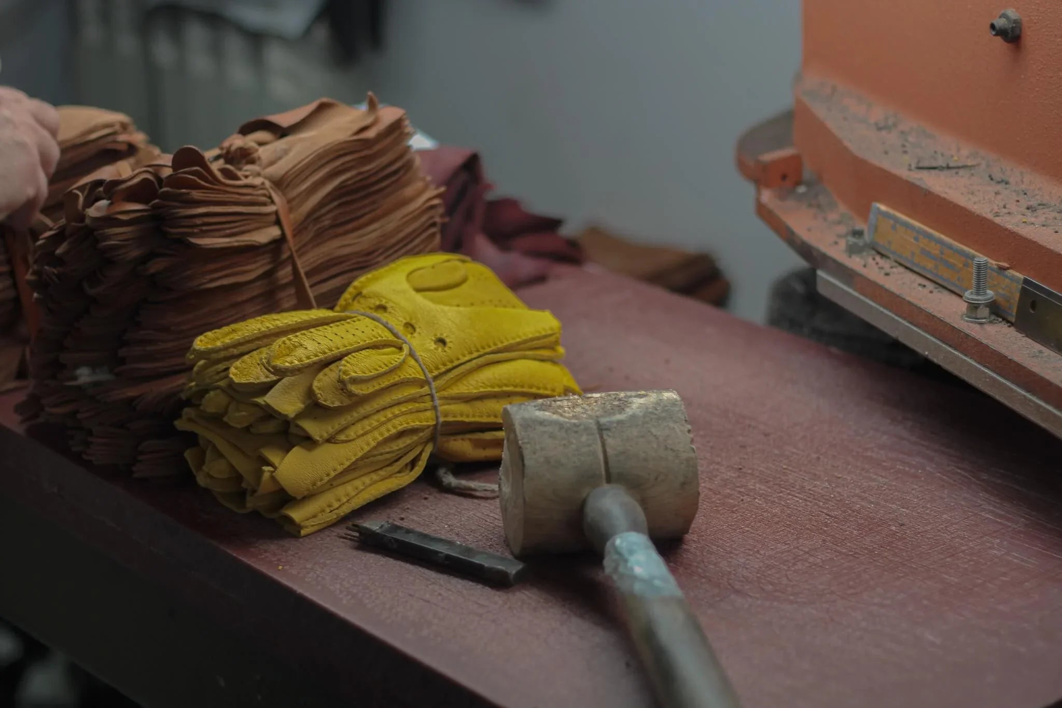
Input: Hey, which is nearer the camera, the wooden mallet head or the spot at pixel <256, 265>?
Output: the wooden mallet head
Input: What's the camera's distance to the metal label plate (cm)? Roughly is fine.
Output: 114 cm
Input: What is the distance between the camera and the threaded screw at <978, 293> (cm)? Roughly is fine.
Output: 109 cm
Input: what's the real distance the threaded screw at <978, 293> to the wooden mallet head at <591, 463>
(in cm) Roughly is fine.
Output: 26 cm
